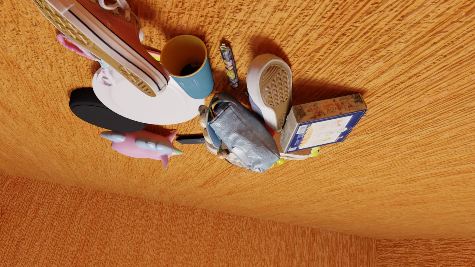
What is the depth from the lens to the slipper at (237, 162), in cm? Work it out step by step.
Opposite edges: (203, 135), (318, 154)
Physical size across the view ≈ 29.8 cm
Apparent size = sqrt((318 - 203)^2 + (154 - 135)^2) = 117 px
Focal length ≈ 340 px
Depth = focal length * physical size / apparent size = 340 * 29.8 / 117 = 86.6 cm
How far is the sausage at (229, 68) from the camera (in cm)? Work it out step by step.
Opposite edges: (223, 42), (236, 88)
Physical size across the view ≈ 8.7 cm
Apparent size = sqrt((236 - 223)^2 + (88 - 42)^2) = 48 px
Depth = focal length * physical size / apparent size = 340 * 8.7 / 48 = 61.6 cm
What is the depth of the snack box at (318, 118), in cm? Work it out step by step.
Opposite edges: (281, 131), (365, 113)
Physical size across the view ≈ 17.7 cm
Apparent size = sqrt((365 - 281)^2 + (131 - 113)^2) = 86 px
Depth = focal length * physical size / apparent size = 340 * 17.7 / 86 = 70.0 cm
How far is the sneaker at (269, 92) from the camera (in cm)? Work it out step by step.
Opposite edges: (271, 53), (271, 128)
Physical size across the view ≈ 14.2 cm
Apparent size = 128 - 53 = 75 px
Depth = focal length * physical size / apparent size = 340 * 14.2 / 75 = 64.4 cm
